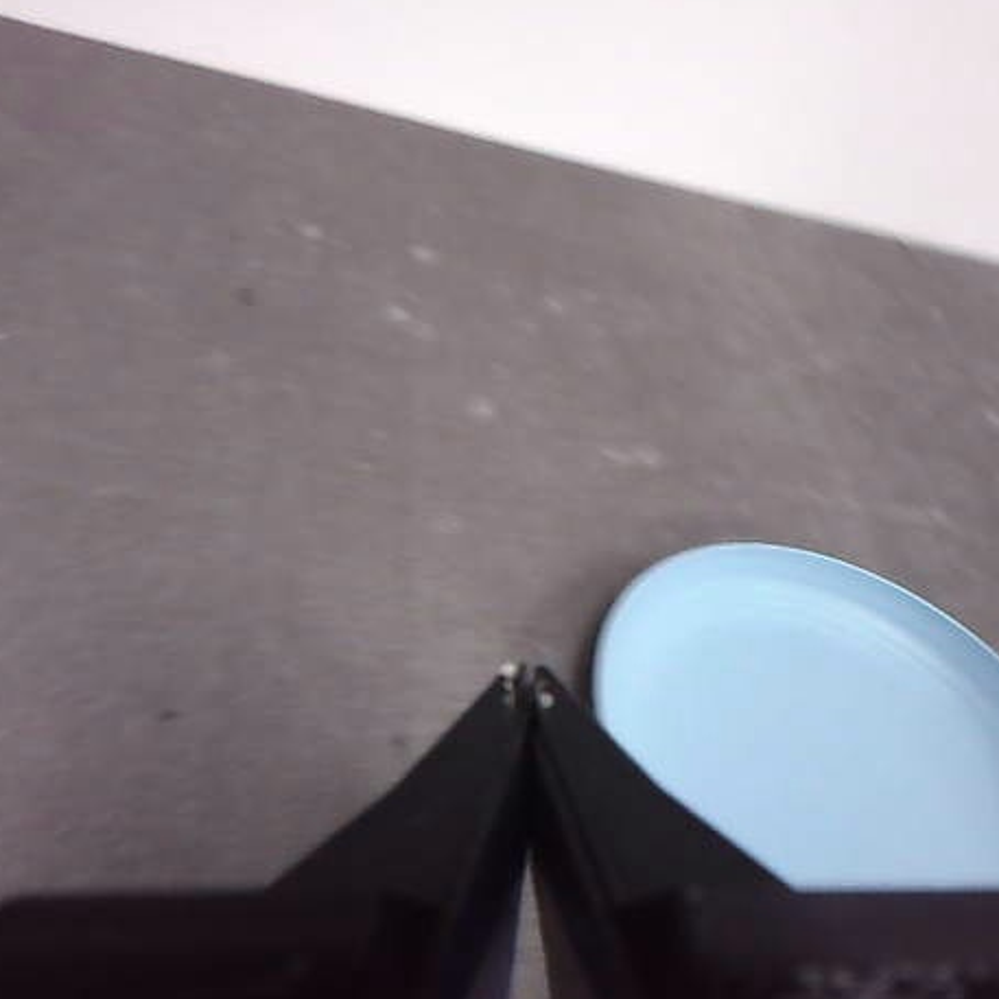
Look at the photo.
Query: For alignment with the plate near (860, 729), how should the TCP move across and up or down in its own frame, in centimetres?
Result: To center the plate near (860, 729) on the tool axis, the gripper moves 13.1cm to the right and 15.0cm down.
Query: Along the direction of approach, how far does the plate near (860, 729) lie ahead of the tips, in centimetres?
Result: Along where the gripper points, the separation between its tips and the plate near (860, 729) is 22.0cm.
